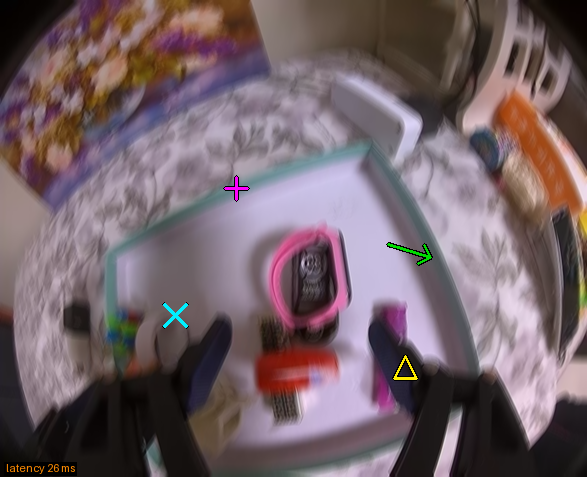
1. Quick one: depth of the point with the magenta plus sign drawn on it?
approx. 17.9 cm
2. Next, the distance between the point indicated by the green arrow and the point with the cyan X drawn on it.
approx. 21.9 cm
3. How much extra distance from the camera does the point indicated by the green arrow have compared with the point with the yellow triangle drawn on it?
approx. 8.2 cm
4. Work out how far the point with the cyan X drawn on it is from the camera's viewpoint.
approx. 17.8 cm
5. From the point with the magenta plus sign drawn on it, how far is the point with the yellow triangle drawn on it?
approx. 17.4 cm
